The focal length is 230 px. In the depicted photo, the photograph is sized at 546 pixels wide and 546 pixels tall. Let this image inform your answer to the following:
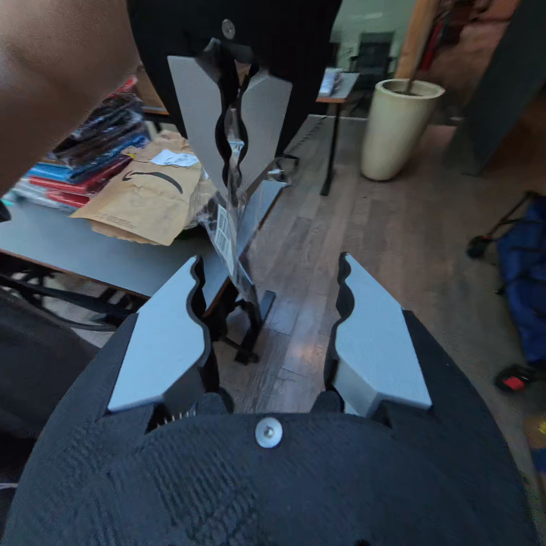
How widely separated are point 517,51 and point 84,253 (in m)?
4.409

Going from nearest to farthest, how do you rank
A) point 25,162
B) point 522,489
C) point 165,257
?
point 522,489
point 25,162
point 165,257

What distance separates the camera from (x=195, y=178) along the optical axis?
0.769m

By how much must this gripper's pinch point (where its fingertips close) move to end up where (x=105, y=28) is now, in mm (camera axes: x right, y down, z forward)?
(-137, -189, 36)

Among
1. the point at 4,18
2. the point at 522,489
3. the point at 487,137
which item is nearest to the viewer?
the point at 522,489

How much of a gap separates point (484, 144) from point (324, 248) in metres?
2.471

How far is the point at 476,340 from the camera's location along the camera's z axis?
4.815 feet

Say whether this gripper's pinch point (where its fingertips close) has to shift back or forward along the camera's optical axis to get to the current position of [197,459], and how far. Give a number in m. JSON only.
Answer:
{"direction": "back", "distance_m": 0.107}

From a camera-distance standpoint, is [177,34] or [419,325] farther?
[177,34]

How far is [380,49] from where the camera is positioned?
10.458 feet

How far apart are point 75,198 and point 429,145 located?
3969 mm

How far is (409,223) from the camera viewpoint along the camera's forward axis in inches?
85.74

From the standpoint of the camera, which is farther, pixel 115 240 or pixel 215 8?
pixel 115 240

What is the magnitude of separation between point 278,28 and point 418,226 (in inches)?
97.75

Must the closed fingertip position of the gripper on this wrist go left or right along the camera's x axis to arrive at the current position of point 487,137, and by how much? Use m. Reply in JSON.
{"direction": "right", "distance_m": 2.476}

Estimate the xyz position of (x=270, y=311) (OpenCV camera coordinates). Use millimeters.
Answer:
(-15, 282, 1663)

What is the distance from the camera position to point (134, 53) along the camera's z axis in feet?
0.692

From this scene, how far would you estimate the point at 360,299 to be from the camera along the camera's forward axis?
94 mm

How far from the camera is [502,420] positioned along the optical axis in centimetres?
119.7

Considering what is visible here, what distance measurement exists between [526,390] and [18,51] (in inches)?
83.29

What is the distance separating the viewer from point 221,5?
0.307ft

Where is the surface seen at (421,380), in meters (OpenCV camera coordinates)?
(0.042, 0.030, 0.064)

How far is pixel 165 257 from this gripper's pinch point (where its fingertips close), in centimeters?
79.2

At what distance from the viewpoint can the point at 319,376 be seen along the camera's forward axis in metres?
1.373

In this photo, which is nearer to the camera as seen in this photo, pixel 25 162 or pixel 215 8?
pixel 215 8

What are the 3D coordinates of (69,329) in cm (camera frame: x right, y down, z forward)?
(-41.5, 11.5, 46.7)

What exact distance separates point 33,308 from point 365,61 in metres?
4.662
